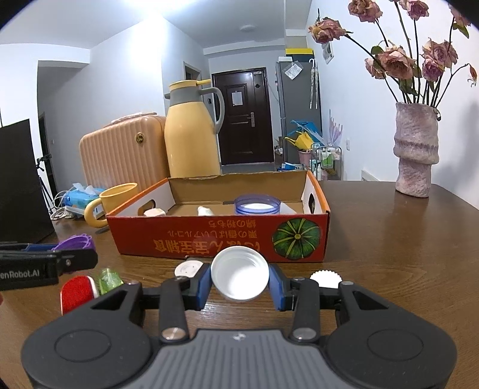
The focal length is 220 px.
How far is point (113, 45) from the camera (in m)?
2.146
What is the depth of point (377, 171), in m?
1.137
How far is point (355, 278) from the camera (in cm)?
23.5
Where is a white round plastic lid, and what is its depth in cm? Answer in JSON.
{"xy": [240, 270], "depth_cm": 14.3}
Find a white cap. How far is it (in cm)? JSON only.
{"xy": [326, 279], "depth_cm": 22.3}
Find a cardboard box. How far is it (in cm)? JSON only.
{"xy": [182, 234], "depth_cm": 29.1}
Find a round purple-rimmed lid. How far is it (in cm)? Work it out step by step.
Location: (247, 204)
Edge pixels: (235, 204), (280, 204)
Apparent size = 280 - 235 = 45 px
True size ~ 6.6 cm
Distance from the camera = focal length * true size / apparent size = 220 * 6.6 / 45 = 32.3 cm
